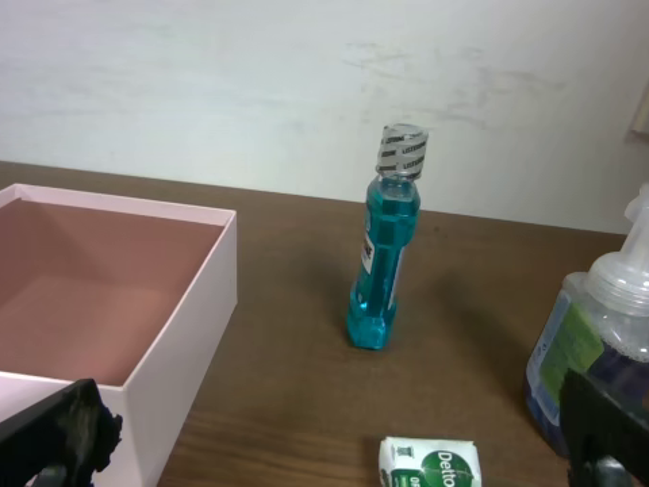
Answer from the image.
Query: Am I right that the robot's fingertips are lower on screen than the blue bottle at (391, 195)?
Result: yes
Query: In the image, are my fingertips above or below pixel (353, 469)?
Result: above
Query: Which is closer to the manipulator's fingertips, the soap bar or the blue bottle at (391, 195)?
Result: the soap bar
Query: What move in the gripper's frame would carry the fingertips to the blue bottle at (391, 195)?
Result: right: 5.1 cm / down: 2.4 cm / forward: 21.4 cm
